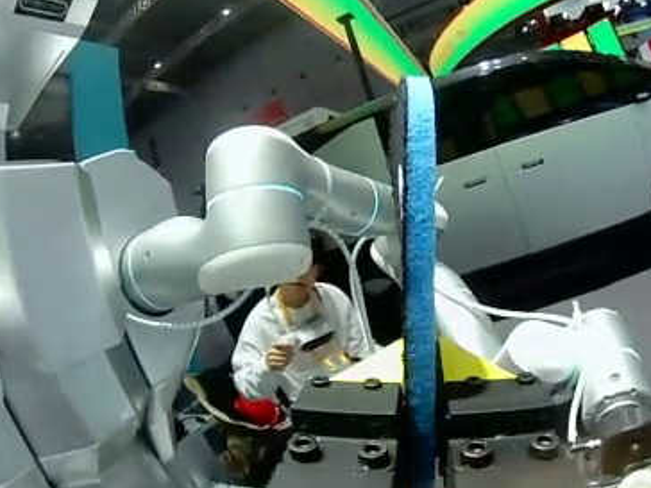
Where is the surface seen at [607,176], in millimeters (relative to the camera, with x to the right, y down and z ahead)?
(1874, -435, 2011)

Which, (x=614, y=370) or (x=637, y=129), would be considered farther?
(x=637, y=129)

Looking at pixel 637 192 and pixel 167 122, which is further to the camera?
pixel 167 122

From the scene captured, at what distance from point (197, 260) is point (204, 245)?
0.024 metres

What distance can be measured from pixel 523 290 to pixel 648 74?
1.876m

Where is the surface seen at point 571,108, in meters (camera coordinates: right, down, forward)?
(1.669, -0.940, 2.098)

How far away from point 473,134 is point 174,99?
603.2 cm

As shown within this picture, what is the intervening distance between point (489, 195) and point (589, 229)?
77.5 cm

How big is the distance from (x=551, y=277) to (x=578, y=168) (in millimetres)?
810

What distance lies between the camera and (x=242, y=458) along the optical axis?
1.959 m

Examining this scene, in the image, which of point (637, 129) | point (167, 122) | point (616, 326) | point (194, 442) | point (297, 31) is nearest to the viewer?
point (616, 326)

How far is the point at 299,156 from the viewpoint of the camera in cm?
46.4

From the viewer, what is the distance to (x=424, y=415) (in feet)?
0.283

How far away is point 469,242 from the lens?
98.38 inches

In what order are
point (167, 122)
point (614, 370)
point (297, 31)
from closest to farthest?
point (614, 370), point (297, 31), point (167, 122)

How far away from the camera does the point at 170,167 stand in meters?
6.601

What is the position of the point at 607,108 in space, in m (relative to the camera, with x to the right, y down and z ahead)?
(1.892, -0.924, 1.946)

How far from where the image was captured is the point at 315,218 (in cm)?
51.4

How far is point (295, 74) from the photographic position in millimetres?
5926

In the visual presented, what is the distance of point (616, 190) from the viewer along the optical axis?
2.006 meters

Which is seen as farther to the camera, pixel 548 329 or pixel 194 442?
pixel 194 442

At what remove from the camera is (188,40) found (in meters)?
5.598

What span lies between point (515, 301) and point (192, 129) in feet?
20.372
